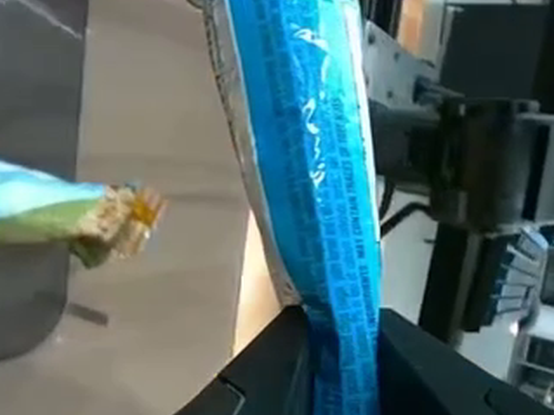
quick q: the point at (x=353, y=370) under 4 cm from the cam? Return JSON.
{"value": false}
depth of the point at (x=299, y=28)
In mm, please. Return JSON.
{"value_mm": 97}
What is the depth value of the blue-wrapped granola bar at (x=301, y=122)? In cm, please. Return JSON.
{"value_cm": 9.5}
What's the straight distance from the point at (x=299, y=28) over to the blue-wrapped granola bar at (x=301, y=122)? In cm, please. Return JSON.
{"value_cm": 1.7}
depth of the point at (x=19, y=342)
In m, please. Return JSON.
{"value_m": 0.220}
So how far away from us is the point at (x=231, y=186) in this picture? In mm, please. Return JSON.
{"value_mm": 325}
